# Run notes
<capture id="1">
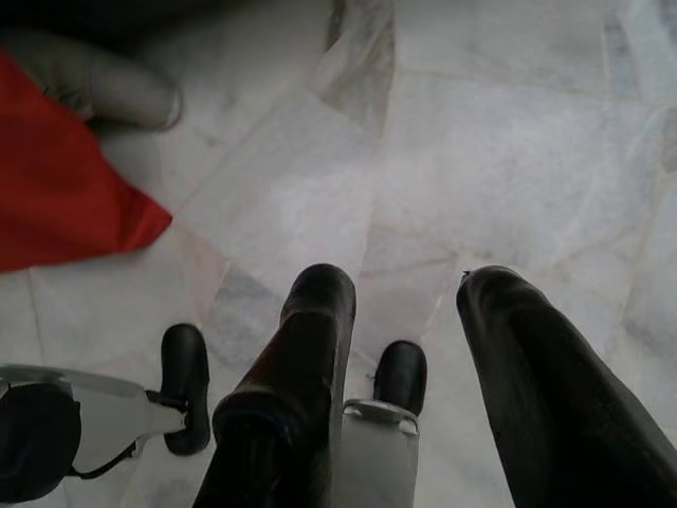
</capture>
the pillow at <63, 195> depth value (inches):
21.5
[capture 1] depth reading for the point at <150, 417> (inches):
19.3
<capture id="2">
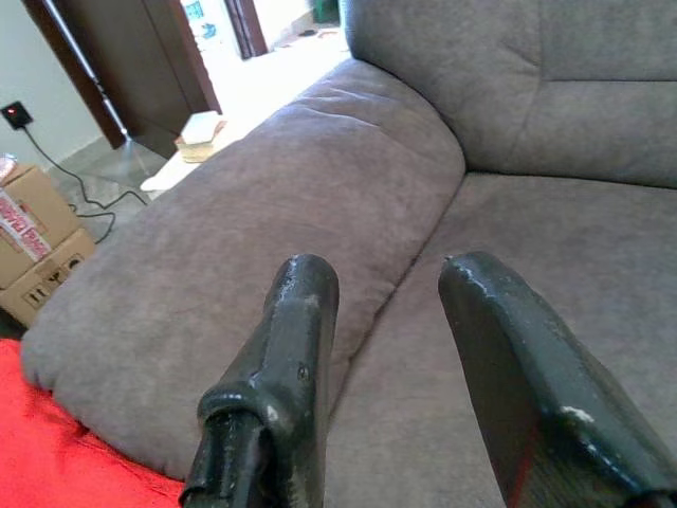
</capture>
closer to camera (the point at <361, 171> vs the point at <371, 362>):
point at <371, 362>
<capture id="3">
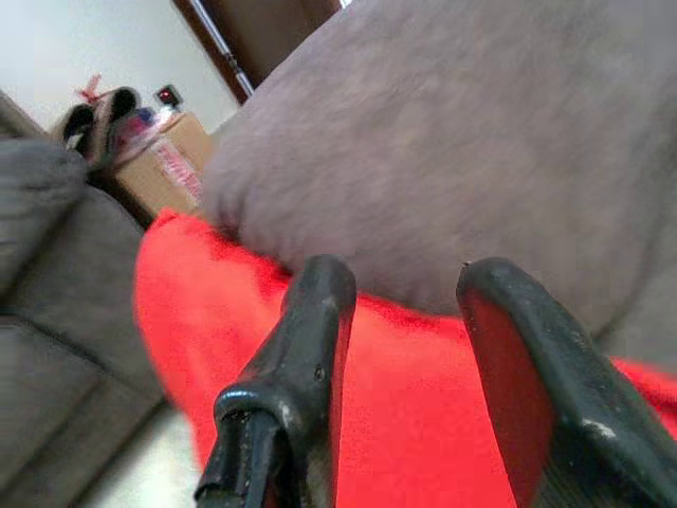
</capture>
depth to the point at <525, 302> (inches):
3.0
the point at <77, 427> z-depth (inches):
29.9
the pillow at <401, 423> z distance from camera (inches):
6.4
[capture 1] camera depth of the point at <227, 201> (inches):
26.8
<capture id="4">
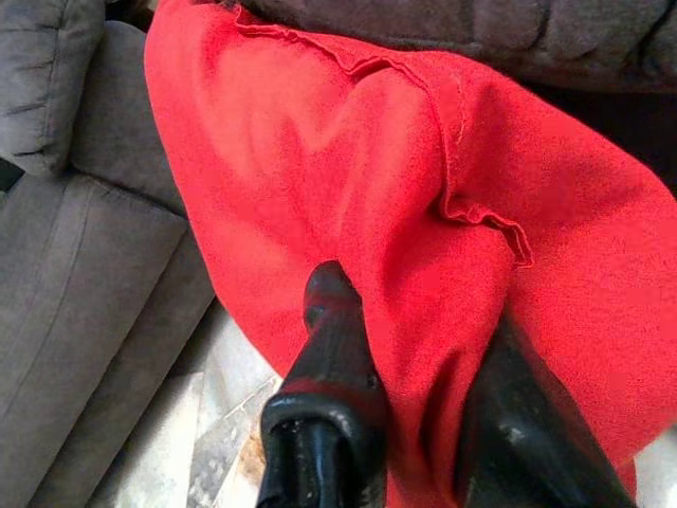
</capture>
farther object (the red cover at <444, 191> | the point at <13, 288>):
point at <13, 288>
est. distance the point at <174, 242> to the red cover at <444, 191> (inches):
28.9
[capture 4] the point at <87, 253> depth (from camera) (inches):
25.9
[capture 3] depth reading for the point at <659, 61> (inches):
9.5
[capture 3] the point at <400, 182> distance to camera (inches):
7.8
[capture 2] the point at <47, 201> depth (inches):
38.2
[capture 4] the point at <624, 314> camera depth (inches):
3.5
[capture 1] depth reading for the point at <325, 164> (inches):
26.3
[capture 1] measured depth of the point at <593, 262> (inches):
23.8
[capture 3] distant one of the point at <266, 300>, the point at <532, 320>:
point at <266, 300>
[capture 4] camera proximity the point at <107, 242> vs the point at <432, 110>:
point at <432, 110>
